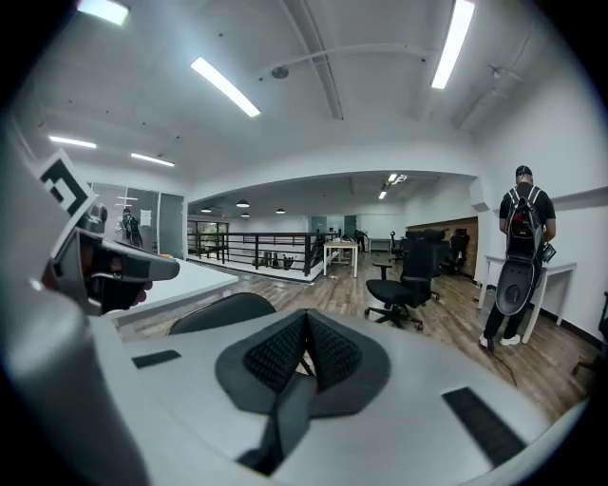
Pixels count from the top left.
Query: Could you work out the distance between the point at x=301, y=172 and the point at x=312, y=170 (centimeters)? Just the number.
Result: 23.0
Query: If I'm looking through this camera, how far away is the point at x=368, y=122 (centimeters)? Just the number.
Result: 226.0
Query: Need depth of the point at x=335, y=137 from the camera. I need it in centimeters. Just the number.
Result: 251.9
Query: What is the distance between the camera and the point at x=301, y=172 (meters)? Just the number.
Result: 2.834
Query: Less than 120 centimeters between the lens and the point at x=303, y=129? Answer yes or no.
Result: no
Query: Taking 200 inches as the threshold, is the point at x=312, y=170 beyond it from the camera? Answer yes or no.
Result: no
